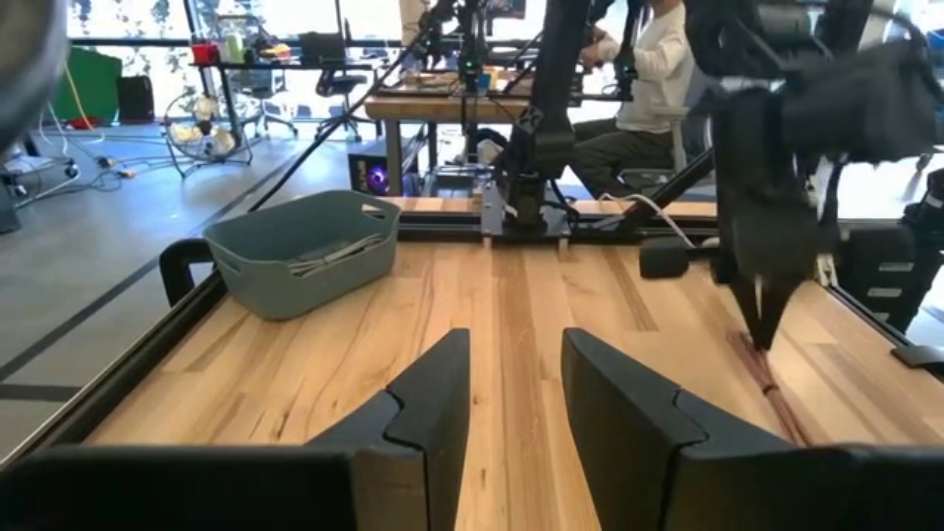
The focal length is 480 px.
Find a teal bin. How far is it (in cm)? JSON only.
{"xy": [300, 251], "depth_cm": 63.8}
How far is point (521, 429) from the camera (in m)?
0.382
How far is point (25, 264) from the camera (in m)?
2.423
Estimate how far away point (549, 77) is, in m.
0.575
